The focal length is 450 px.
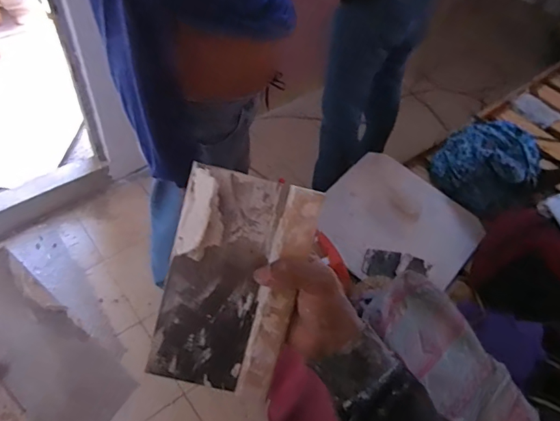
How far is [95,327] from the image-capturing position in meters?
1.760

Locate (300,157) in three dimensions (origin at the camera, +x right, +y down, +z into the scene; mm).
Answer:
(116, -322, 2769)

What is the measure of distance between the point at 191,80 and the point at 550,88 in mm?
2064

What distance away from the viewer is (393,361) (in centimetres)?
41.2

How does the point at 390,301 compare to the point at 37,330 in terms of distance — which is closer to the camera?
the point at 37,330

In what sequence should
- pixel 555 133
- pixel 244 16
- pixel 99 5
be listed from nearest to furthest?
pixel 99 5 < pixel 244 16 < pixel 555 133

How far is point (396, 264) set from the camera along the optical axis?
1.468 meters

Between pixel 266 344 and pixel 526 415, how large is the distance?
818mm

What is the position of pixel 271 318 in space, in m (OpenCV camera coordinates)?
(-0.009, 0.098, 0.413)

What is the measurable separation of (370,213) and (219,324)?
4.058 ft

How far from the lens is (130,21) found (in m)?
0.644

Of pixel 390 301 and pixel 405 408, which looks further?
pixel 390 301

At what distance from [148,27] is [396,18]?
3.351 ft

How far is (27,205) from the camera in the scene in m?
1.866

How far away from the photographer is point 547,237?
132.6 centimetres

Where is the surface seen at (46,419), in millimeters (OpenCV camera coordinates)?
(-208, 185, 386)

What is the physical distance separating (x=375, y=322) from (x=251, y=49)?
611mm

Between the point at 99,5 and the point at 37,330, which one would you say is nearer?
the point at 37,330

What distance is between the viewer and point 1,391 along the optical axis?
0.386 meters

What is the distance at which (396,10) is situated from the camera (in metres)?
1.447

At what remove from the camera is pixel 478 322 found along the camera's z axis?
1349mm

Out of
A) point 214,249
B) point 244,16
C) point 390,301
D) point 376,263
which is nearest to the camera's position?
point 214,249

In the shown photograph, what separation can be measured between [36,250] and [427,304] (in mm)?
1610
